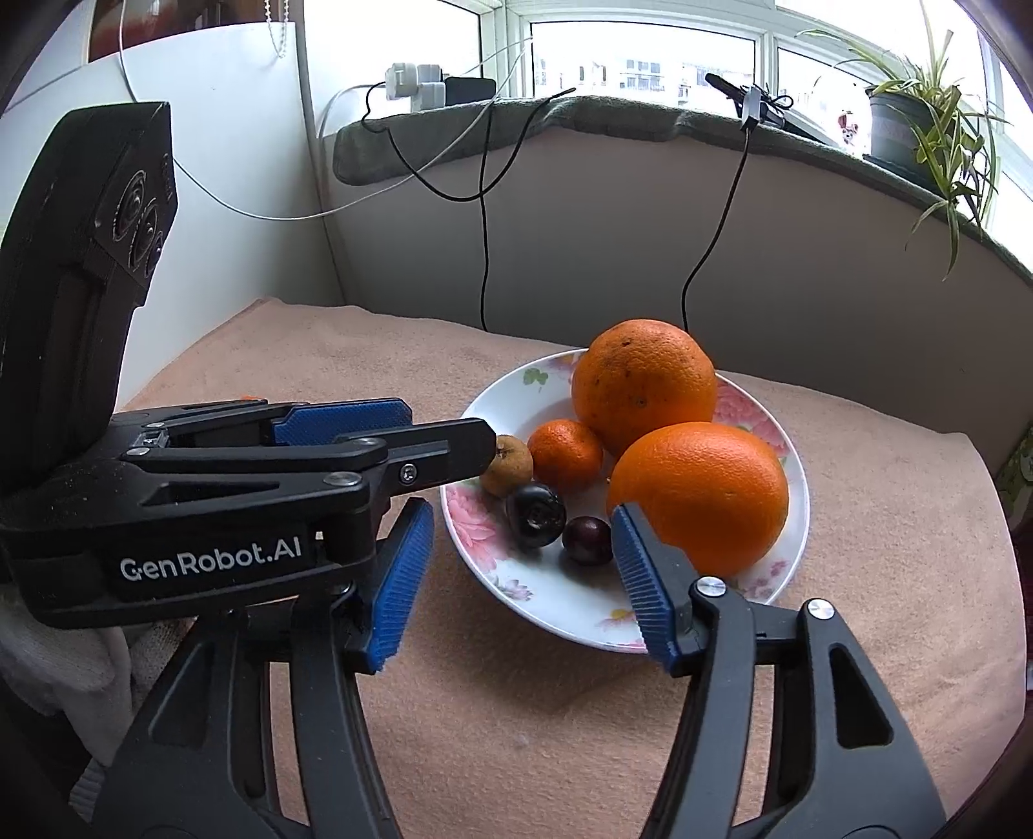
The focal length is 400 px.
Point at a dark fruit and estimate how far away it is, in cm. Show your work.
Location: (536, 514)
Opposite edges: (522, 486), (550, 542)
Apparent span = √((550 − 522)² + (542 − 486)²) = 63 px
Actual span ≈ 2.6 cm
Depth = focal length × actual span / apparent span = 400 × 2.6 / 63 = 16.5 cm
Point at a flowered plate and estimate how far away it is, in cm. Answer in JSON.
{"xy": [582, 604], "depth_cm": 13.5}
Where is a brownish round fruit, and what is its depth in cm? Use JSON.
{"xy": [644, 377], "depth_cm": 17.3}
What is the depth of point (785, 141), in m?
0.239
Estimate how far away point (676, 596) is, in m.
0.071
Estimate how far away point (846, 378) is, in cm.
34.7
